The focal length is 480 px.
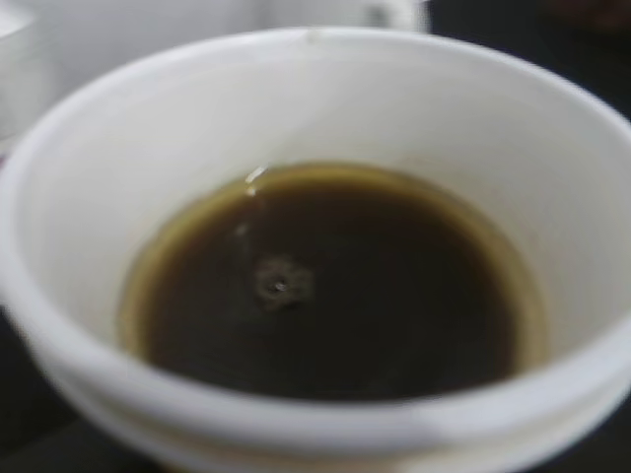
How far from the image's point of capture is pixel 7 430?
0.129 metres
